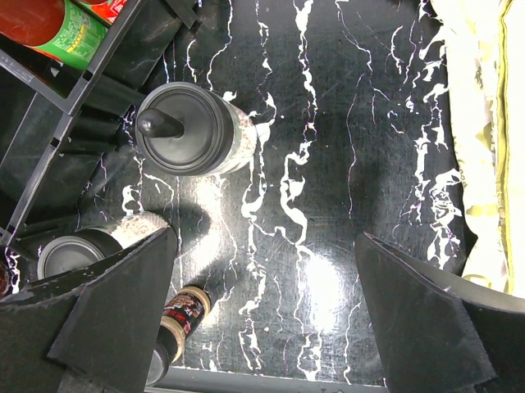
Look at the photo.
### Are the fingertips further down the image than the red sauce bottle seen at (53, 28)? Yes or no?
Yes.

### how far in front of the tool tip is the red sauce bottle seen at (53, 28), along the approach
I'd say 16.5 centimetres.

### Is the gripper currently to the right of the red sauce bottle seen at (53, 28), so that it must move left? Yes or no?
yes

